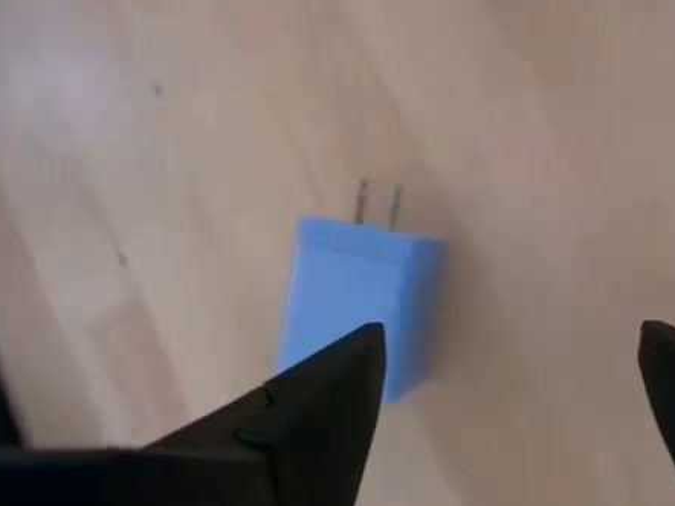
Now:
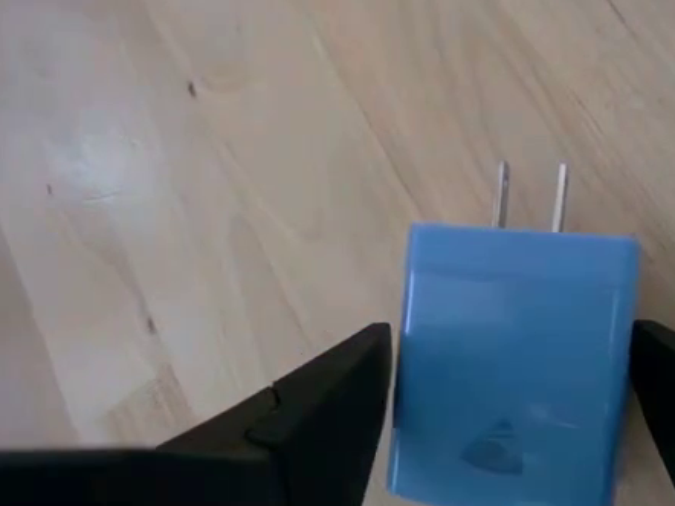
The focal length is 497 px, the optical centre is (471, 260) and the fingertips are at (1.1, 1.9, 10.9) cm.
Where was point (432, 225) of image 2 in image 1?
[315, 218]
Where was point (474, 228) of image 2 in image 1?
[341, 222]
